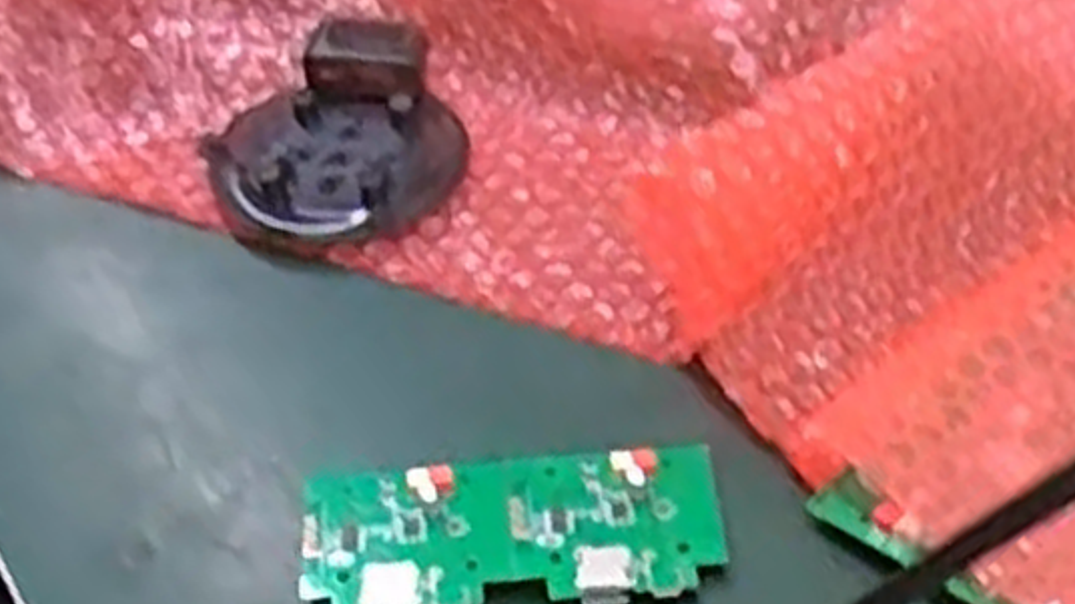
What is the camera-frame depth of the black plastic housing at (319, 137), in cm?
54.9
